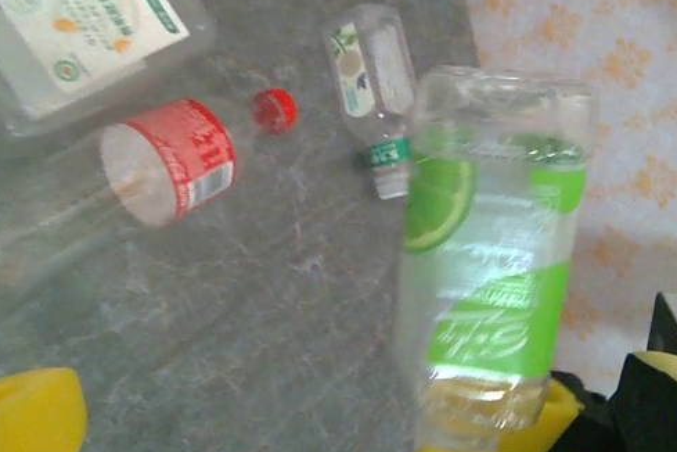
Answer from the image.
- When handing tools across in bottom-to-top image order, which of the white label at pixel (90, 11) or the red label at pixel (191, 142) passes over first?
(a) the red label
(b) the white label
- (a)
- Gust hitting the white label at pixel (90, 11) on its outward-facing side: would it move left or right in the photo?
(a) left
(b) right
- (b)
